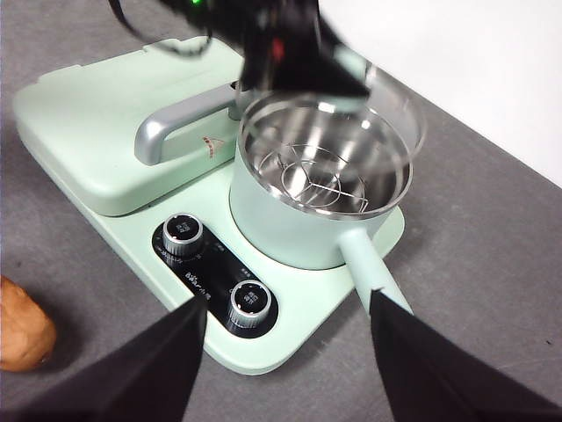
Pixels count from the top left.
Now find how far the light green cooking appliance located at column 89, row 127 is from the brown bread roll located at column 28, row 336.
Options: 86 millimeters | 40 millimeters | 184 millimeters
184 millimeters
